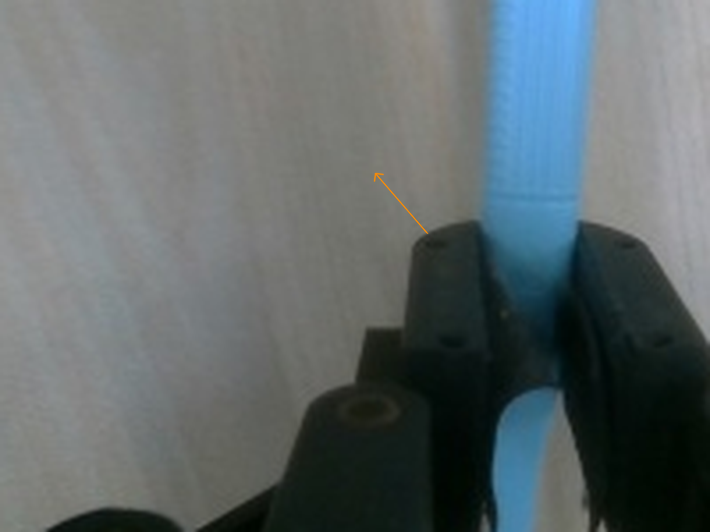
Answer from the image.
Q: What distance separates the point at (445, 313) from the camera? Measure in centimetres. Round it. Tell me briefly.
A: Its depth is about 8 centimeters.
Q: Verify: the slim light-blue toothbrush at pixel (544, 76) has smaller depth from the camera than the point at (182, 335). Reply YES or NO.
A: YES
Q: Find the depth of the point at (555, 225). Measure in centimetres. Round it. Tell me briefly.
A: 8 centimeters or so.
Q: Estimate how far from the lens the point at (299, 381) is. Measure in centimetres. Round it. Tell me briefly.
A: The camera is 14 centimeters from the point at (299, 381).
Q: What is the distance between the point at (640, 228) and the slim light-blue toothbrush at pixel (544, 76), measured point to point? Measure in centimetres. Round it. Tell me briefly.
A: Somewhere around 5 centimeters.
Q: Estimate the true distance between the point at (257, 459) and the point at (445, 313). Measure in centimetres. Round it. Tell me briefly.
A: It's about 8 centimeters.
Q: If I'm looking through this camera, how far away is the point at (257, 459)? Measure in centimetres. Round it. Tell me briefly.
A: Somewhere near 15 centimeters.
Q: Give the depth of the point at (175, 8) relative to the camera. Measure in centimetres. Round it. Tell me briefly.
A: 12 centimeters.
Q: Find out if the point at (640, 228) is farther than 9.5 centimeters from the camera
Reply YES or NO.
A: YES
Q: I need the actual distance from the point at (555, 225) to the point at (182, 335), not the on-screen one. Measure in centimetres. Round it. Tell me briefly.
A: Somewhere around 8 centimeters.
